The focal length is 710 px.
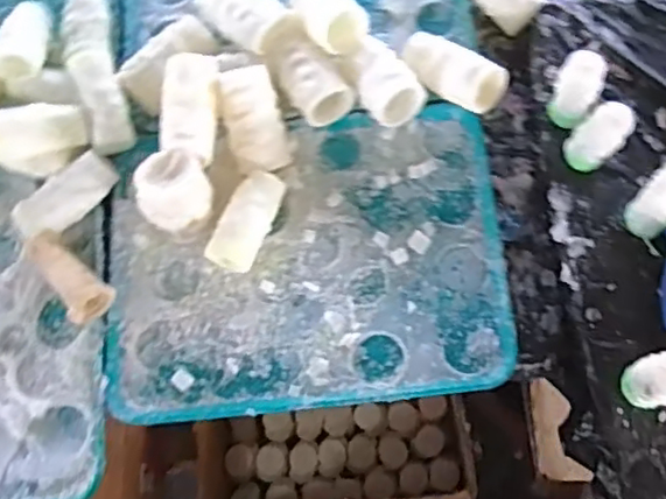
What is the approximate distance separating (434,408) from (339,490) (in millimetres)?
223

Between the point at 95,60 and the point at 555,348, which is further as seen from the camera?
the point at 95,60

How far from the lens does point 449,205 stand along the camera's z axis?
0.82m

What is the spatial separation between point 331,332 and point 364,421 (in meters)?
0.59

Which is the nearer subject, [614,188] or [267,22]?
[614,188]

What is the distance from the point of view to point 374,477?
1.29 metres

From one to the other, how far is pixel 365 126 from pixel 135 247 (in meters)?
0.30

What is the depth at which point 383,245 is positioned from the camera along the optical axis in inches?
31.86

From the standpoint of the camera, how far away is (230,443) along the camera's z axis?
132.2 centimetres

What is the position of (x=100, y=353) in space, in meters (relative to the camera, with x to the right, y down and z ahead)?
(-0.245, 0.110, 0.781)

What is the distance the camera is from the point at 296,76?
83.4 centimetres

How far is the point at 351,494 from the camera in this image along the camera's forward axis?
128.9 centimetres

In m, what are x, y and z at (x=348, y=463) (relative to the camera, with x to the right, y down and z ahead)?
(0.030, 0.389, 1.306)

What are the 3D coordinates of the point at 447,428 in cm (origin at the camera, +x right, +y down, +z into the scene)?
(20.9, 32.6, 128.7)

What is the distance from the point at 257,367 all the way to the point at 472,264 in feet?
0.87

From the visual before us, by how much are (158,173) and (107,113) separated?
13.3 cm

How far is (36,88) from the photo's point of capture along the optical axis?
89.4 cm

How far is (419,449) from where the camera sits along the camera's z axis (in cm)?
129.3

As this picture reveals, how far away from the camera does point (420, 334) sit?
2.540ft

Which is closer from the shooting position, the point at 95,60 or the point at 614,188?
the point at 614,188

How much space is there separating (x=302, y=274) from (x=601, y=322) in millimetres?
329
